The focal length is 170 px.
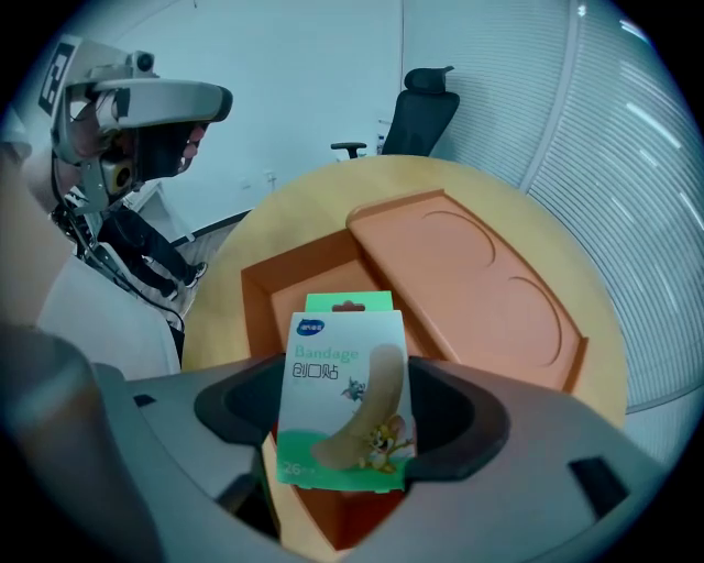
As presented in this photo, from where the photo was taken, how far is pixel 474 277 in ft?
0.408

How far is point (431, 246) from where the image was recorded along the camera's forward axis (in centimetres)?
14.4

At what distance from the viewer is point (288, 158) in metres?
1.280

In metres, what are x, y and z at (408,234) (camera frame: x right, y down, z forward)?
(0.055, -0.041, 0.153)

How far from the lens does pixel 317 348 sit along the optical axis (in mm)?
84

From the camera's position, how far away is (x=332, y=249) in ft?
0.591

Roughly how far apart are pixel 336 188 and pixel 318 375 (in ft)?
1.205

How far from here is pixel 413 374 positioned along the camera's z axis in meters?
0.073

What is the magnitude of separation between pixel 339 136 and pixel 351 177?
133.9cm

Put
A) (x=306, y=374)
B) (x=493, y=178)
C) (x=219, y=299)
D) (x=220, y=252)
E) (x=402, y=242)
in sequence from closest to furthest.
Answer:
(x=306, y=374) → (x=402, y=242) → (x=219, y=299) → (x=220, y=252) → (x=493, y=178)

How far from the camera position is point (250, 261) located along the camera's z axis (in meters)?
0.232

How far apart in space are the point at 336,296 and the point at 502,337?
12.8 centimetres

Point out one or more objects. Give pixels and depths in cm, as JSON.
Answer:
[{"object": "small green-and-white bandage package", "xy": [345, 388], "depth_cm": 7.2}, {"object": "open orange container", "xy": [288, 289], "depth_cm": 19.5}]

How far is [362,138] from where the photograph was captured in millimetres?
1284

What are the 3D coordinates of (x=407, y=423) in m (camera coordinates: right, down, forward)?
(0.027, 0.071, 0.063)

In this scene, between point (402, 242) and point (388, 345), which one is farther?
point (402, 242)

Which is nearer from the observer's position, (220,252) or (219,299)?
(219,299)

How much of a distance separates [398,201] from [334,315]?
14.3cm
